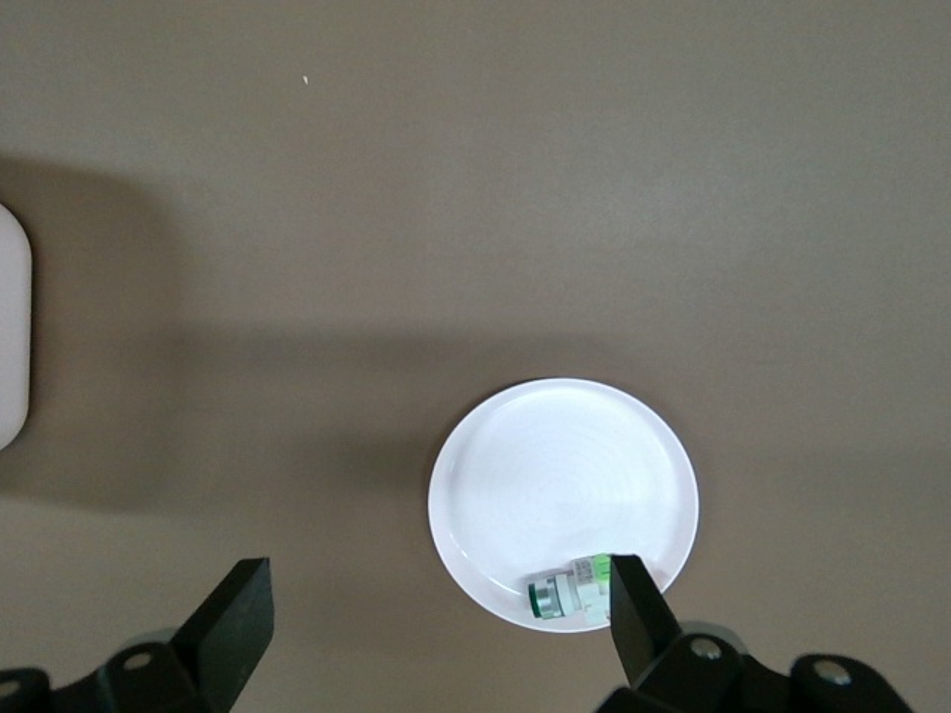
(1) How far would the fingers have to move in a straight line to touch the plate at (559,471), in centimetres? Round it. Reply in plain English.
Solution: About 25 centimetres.
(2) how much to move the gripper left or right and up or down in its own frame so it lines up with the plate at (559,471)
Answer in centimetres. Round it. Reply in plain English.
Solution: Shift 7 centimetres to the right and 5 centimetres down.
